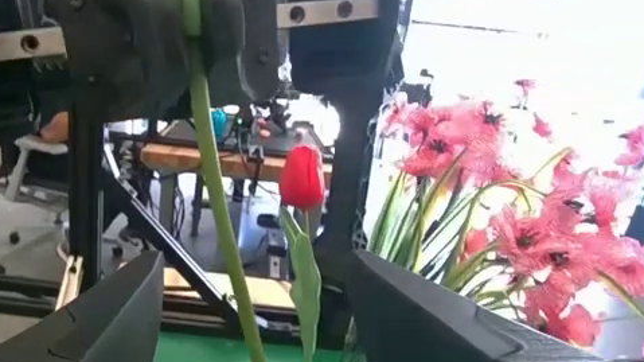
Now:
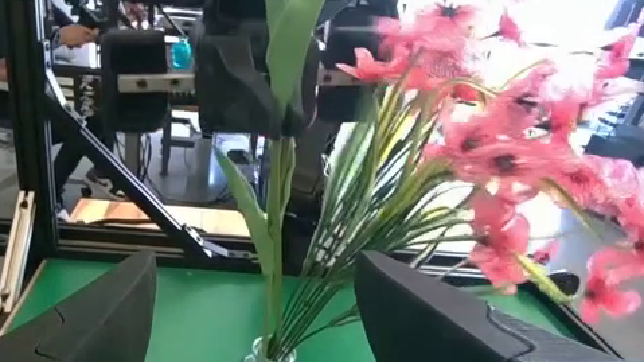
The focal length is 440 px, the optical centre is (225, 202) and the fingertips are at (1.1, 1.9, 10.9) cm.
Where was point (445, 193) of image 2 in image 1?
[494, 278]
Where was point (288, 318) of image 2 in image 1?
out of view
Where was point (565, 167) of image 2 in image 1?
[615, 261]
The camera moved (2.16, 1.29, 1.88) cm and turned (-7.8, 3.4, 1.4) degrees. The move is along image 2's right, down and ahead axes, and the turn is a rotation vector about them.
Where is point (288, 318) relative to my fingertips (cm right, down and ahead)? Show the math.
Match in image 1: out of view, so can't triangulate
Depth by eye ≈ 32.0 cm
Right of the camera = (x − centre x) × depth ÷ focal length = (288 − 225) × 32.0 ÷ 440 = 4.6 cm
Down from the camera = (y − centre y) × depth ÷ focal length = (318 − 202) × 32.0 ÷ 440 = 8.4 cm
Offset = (right, down, depth) − fingertips = (4.6, 8.4, 32.0) − (1.1, 1.9, 10.9) = (3.5, 6.5, 21.1) cm
Is that point where the fingertips would close? no
